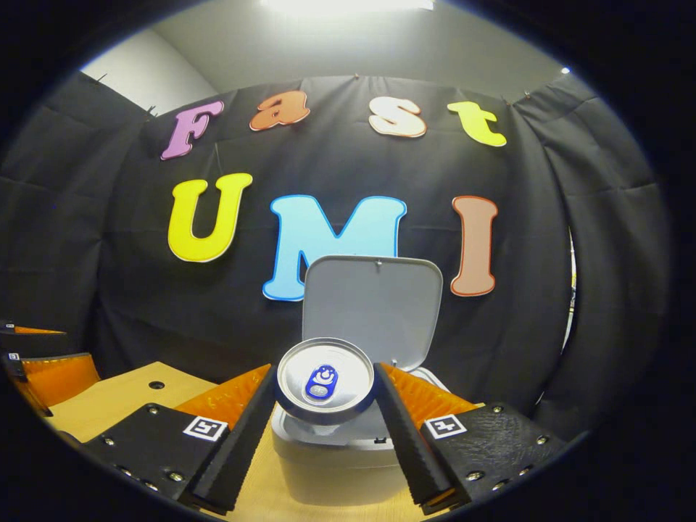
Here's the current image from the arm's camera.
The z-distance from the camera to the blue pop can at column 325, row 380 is 122 millimetres.
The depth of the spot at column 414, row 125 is 594 millimetres.
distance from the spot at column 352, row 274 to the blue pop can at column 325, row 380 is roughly 177 millimetres
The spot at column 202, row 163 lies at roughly 603 millimetres from the camera.
